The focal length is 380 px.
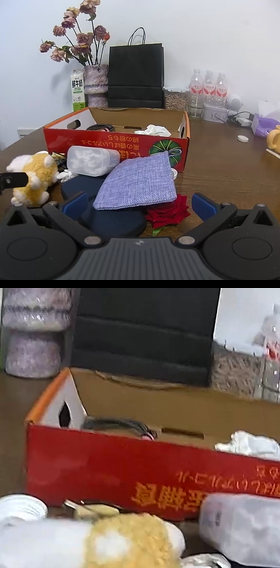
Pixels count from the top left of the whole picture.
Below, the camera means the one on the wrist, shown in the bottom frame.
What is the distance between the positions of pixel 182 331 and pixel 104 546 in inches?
22.55

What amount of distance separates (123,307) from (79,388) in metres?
0.26

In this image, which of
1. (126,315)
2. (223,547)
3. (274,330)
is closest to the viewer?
(223,547)

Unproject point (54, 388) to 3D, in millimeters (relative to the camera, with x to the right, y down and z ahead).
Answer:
(-86, -42, 383)

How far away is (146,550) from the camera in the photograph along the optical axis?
186 mm

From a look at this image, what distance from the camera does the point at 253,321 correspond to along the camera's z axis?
31.62 inches

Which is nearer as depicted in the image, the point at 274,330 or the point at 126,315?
the point at 126,315

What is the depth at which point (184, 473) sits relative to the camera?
0.959 ft

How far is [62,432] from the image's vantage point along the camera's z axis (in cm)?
27.7

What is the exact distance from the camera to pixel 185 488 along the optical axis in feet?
0.98

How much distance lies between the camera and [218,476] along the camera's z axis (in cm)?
29.5

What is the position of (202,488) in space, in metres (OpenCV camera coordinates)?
(0.049, 0.047, 0.298)

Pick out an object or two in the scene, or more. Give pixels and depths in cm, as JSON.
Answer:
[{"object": "white lid", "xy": [18, 509], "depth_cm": 26.6}, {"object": "red cardboard box", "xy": [186, 479], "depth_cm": 29.5}]

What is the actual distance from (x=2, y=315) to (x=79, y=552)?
0.64 m

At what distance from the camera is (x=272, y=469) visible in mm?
293

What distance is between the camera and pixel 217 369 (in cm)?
72.9

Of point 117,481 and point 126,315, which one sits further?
point 126,315

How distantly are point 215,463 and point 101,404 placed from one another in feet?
0.82
